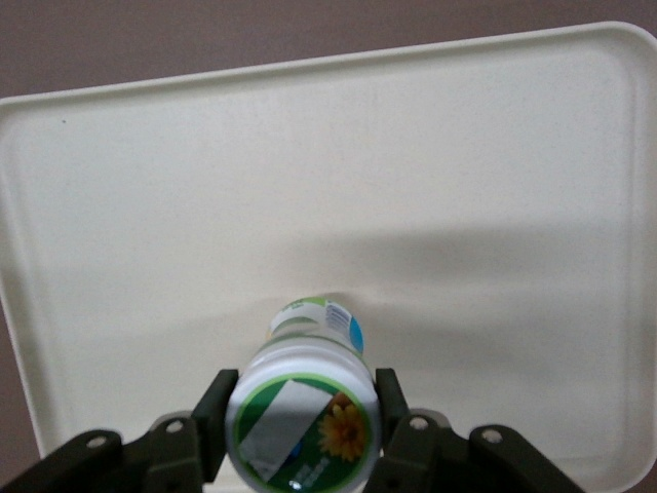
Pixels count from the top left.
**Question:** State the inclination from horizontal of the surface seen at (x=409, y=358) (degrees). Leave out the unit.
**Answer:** 0

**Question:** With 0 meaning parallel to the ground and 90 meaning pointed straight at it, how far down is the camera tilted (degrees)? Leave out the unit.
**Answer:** 80

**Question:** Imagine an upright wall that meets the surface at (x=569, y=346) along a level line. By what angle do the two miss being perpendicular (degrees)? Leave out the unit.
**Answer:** 1

